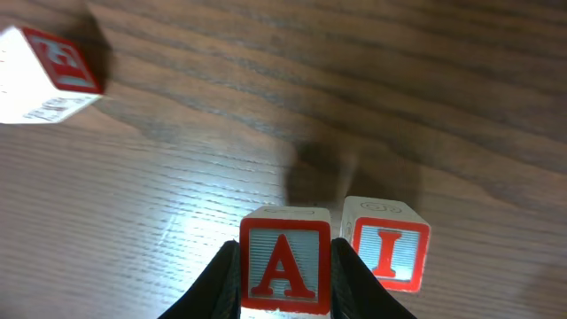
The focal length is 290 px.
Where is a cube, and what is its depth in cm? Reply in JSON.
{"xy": [50, 87], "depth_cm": 11.3}
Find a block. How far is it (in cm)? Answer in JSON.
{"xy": [284, 231], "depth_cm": 8.5}
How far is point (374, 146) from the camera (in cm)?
13.7
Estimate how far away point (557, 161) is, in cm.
13.2
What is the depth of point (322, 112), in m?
0.14
